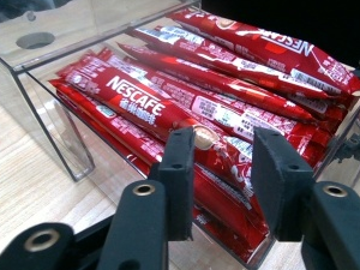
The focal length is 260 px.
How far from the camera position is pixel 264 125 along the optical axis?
0.14 metres

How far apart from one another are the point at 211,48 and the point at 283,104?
6.4 centimetres

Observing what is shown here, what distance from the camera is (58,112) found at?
0.570 ft

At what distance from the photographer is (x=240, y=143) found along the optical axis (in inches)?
5.24

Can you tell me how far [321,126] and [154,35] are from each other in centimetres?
12.4

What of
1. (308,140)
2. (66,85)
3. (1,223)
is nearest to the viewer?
(308,140)

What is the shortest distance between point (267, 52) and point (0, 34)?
0.883 ft

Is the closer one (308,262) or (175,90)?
(308,262)

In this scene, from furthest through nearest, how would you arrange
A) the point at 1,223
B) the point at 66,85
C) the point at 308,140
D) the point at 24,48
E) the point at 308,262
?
the point at 24,48, the point at 1,223, the point at 66,85, the point at 308,140, the point at 308,262

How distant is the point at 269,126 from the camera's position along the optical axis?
13.5cm

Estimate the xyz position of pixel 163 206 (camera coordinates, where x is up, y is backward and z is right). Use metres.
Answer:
(-0.018, -0.064, -0.004)

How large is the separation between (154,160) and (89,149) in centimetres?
6.4

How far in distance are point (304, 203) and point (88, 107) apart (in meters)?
0.12

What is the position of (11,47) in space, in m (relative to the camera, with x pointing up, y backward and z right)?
(0.095, -0.294, -0.183)

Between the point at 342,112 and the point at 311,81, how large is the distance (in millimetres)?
26

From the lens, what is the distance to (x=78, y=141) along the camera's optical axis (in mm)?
179

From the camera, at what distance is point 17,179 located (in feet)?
0.75

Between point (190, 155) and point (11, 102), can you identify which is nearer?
point (190, 155)

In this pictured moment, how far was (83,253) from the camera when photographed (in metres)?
0.07

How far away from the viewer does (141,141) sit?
0.431ft

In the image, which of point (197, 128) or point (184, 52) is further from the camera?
point (184, 52)

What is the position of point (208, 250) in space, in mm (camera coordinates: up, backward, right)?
(-55, -123, 14)

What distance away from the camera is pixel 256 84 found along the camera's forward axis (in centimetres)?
15.3
